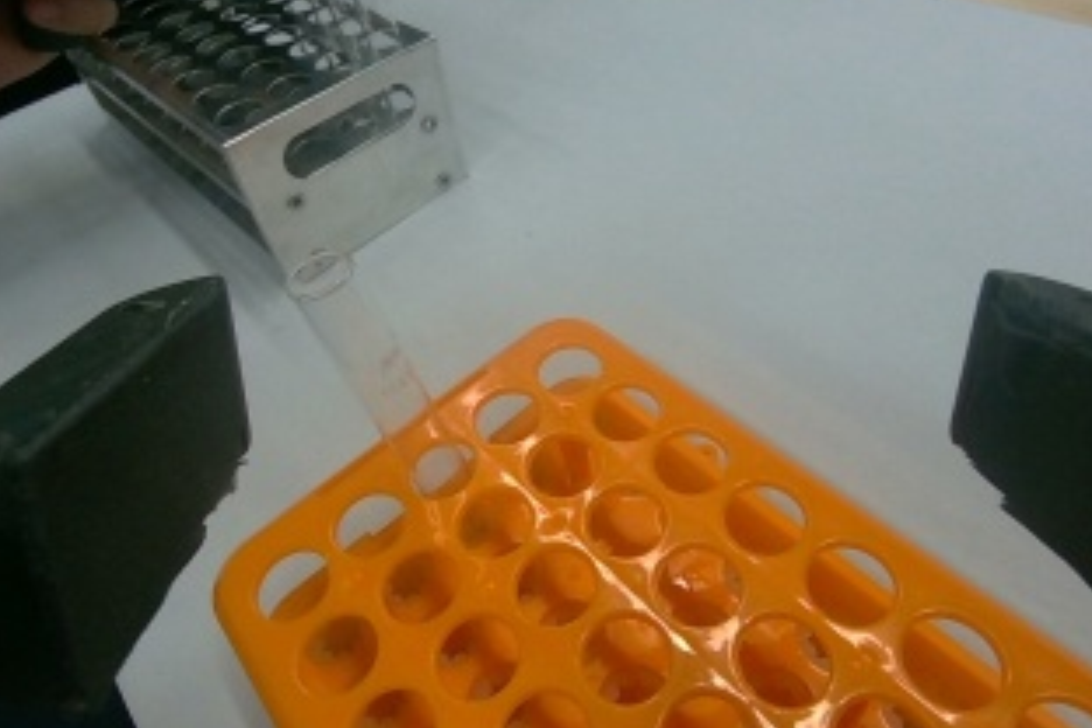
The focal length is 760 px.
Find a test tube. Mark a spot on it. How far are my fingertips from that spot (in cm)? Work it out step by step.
Where the fingertips would meet: pixel (605, 369), depth ≈ 11.2 cm
Test tube: pixel (358, 337), depth ≈ 15.7 cm
Forward = object depth - fingertip depth = 15.7 - 11.2 = 4.5 cm
Right of the fingertips ≈ -4.7 cm
Down from the fingertips ≈ -0.3 cm
Total distance = √(forward² + right² + down²) = √(4.5² + (-4.7)² + (-0.3)²) = 6.5 cm
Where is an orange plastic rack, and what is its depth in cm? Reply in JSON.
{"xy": [575, 565], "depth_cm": 17.4}
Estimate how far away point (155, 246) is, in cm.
36.7
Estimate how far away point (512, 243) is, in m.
0.33
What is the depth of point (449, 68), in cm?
44.9
